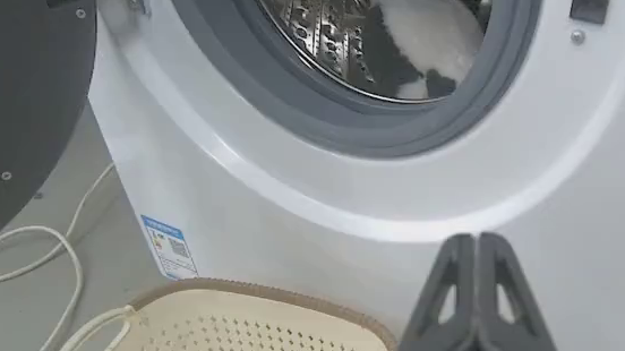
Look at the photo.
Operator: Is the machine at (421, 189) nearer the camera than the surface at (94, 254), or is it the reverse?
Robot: Between the surface at (94, 254) and the machine at (421, 189), the nearer to the camera turns out to be the machine at (421, 189).
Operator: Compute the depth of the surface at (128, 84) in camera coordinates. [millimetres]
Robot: In this image, the depth of the surface at (128, 84) is roughly 626 millimetres.
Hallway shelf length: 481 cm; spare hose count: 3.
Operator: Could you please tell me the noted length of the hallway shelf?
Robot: 481 cm
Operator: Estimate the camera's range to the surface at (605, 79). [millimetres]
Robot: The depth of the surface at (605, 79) is 336 millimetres.
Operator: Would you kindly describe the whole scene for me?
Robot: A white front-loading washing machine fills most of the view, with its round opening showing a metal drum and some white and dark items inside. A cream basket with small holes and a brownish rim sits in front of it, and a pale cable lies on the grey floor to the left. The dark fingers of a gripper reach in from the bottom right.
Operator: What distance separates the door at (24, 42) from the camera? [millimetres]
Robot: The picture puts the door at (24, 42) at a depth of 514 millimetres.
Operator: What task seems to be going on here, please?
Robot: It looks like laundry is being loaded into or taken out of a machine.
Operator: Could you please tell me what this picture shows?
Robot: It shows the front of a white washing machine with its door open, a perforated cream basket below it, and a dark gripper at the bottom edge.
